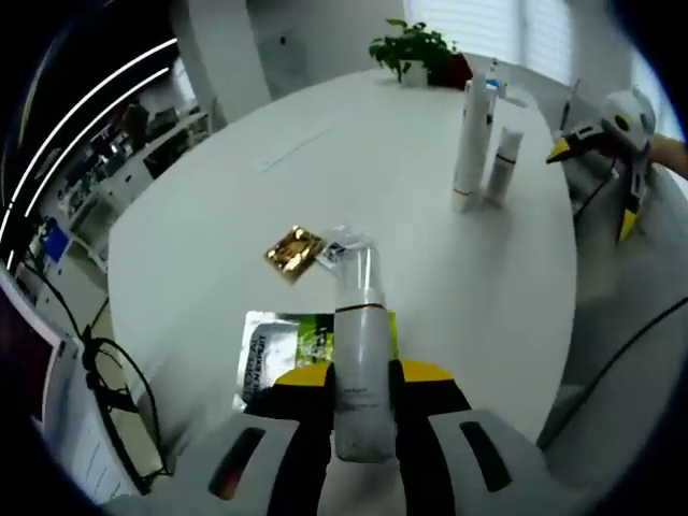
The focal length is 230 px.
The depth offset of the round white table at 409,215 relative to the white bottle at 360,355 is 19.3 centimetres.
Relative to the camera, the tall white tube at 471,145 sits at a depth of 20.3 centimetres.
Between the spot at 280,68 and the small tube at 501,167, the one more in the foreground is the small tube at 501,167.
From the camera's viewpoint, the closer of the spot at 312,155 and the spot at 458,227 is the spot at 458,227.
The depth of the gold sachet at 294,251 is 28.3 centimetres.
Of the spot at 245,112 and the spot at 466,372, the one nearer the lens is the spot at 466,372.
The spot at 281,246 appears at a camera distance of 29.2 centimetres.
